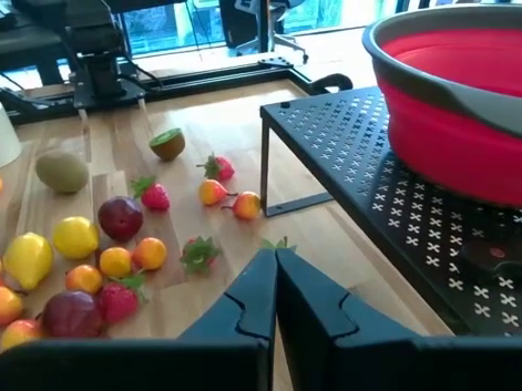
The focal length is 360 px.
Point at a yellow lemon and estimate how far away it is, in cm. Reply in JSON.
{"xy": [74, 237], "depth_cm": 36.1}
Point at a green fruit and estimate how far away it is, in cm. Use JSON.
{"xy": [62, 170], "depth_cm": 45.4}
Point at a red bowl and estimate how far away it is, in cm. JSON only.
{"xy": [483, 67], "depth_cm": 29.1}
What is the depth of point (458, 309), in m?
0.165
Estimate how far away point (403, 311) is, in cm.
31.7
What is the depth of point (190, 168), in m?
0.509
